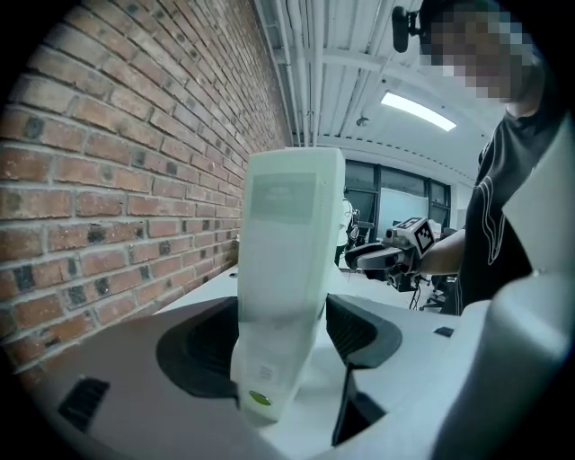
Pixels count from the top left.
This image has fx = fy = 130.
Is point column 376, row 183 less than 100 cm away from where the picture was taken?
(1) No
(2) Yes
1
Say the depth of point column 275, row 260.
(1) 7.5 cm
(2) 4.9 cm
1
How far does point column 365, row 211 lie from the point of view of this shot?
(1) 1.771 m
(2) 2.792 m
2
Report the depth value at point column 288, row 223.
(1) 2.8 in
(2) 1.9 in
1
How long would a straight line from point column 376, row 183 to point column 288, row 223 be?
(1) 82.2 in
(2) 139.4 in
2
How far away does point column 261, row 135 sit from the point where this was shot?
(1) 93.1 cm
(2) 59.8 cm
1
